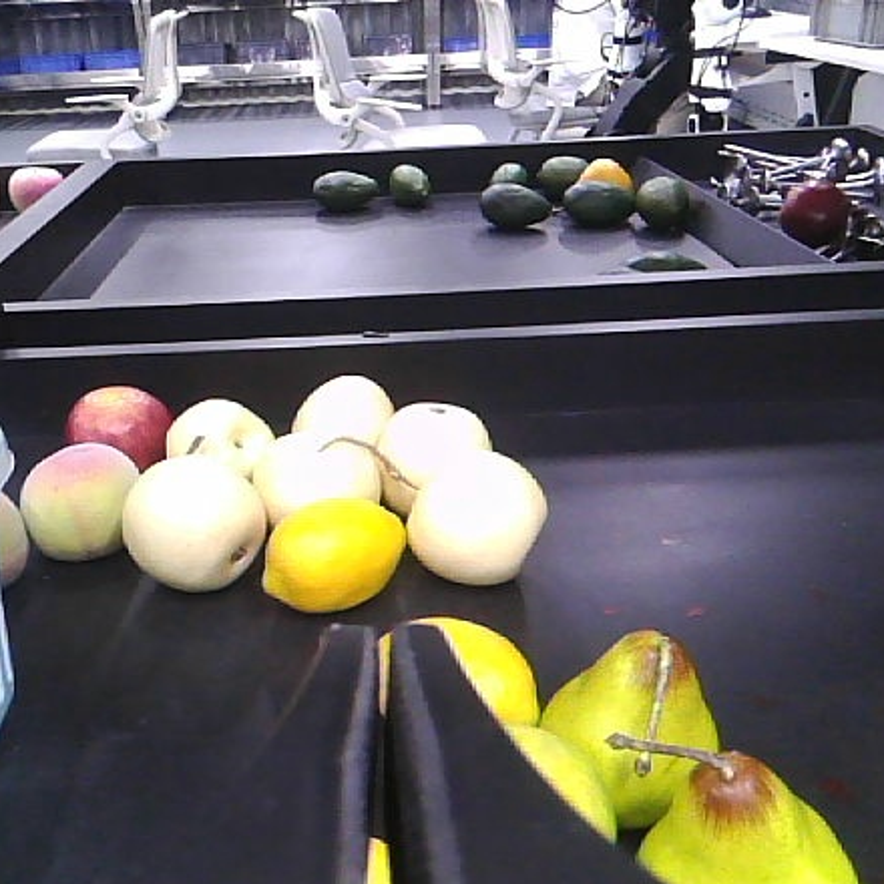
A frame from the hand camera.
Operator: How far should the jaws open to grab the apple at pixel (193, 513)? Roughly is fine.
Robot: 8 cm
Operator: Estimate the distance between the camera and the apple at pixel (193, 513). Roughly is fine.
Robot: 59 cm
